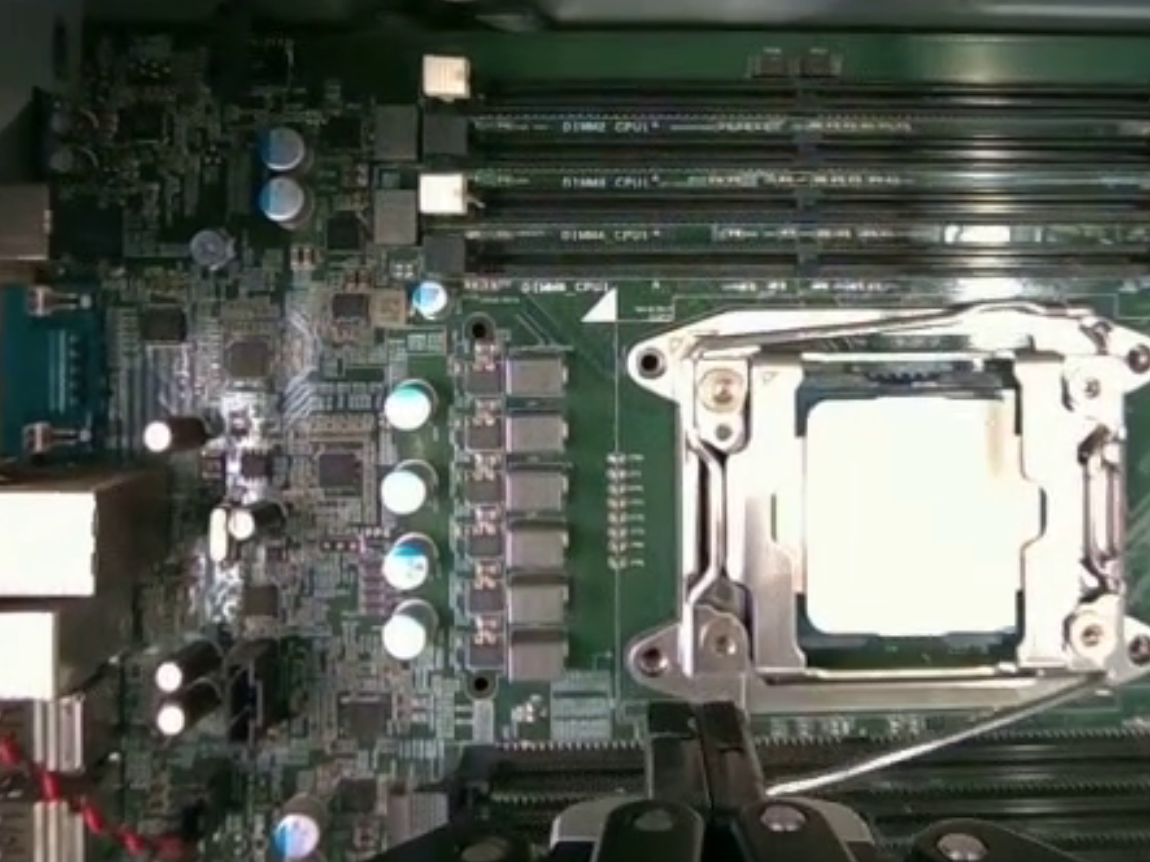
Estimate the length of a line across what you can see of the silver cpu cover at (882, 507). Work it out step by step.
True size ≈ 8.3 cm
Endpoints: (681, 507), (1122, 507)
Apparent size = 1122 - 681 = 441 px
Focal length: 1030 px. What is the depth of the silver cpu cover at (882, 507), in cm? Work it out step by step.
Distance = focal length × true size / apparent size = 1030 × 8.3 / 441 = 19.4 cm
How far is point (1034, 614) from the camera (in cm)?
18.9
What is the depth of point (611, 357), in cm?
19.3
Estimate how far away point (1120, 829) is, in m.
0.190
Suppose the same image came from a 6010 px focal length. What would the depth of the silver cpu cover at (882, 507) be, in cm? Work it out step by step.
Distance = focal length × true size / apparent size = 6010 × 8.3 / 441 = 113.1 cm
